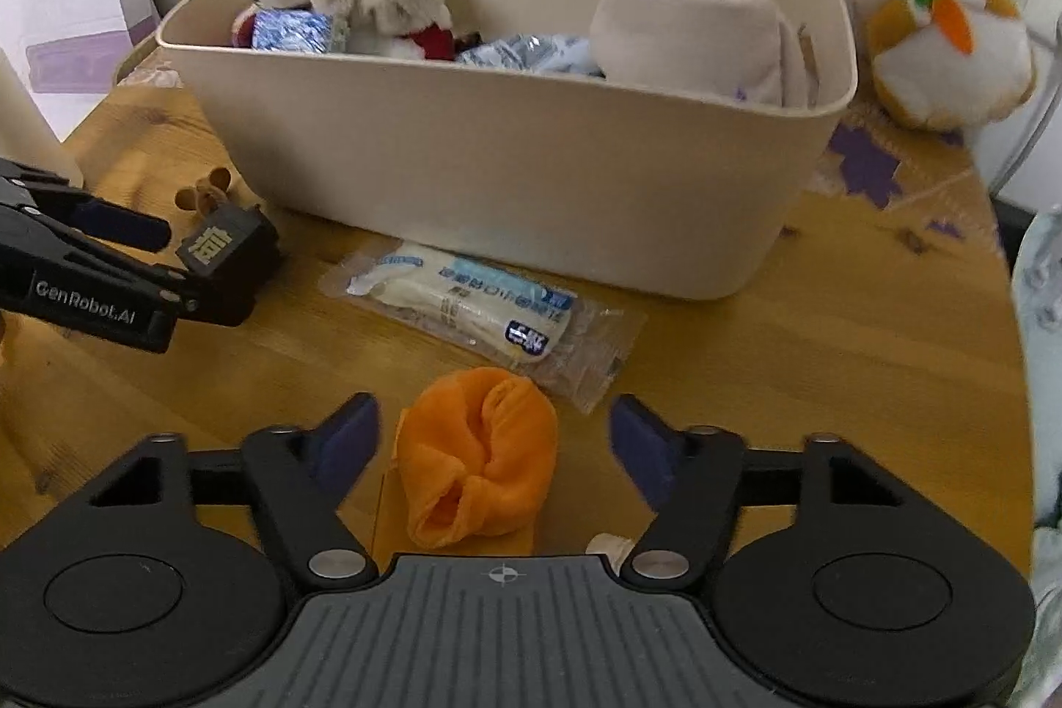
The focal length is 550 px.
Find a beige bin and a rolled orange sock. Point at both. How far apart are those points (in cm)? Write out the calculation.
Beige bin: pixel (506, 173), depth ≈ 18.3 cm
Rolled orange sock: pixel (476, 459), depth ≈ 14.7 cm
Difference in the image plane ≈ 8.7 cm
Depth difference = 18.3 − 14.7 = 3.6 cm
Total distance = √(difference in the image plane² + depth difference²) = √(8.7² + 3.6²) = 9.4 cm
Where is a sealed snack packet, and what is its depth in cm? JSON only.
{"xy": [476, 310], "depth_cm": 21.2}
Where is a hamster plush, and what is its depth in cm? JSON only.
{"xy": [934, 12], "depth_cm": 22.5}
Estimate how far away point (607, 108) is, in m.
0.144
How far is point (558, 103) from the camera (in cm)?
14.7
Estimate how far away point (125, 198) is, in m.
0.305
